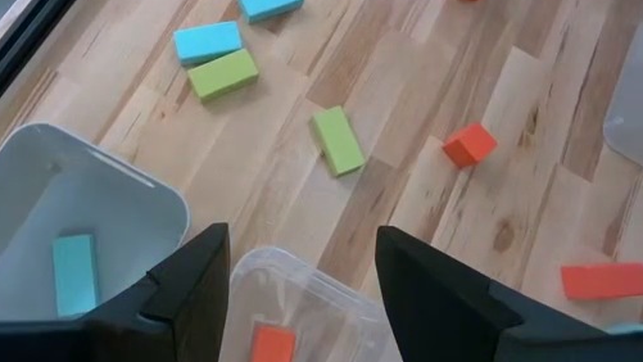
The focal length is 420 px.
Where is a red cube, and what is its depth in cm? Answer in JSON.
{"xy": [467, 143], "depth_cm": 38.7}
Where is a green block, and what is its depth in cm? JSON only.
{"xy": [221, 73], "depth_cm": 38.5}
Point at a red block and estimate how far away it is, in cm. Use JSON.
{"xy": [605, 279], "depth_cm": 37.8}
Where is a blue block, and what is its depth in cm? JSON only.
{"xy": [208, 40], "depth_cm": 39.0}
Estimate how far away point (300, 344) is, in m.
0.359
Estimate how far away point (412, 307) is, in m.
0.084
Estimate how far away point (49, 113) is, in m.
0.370
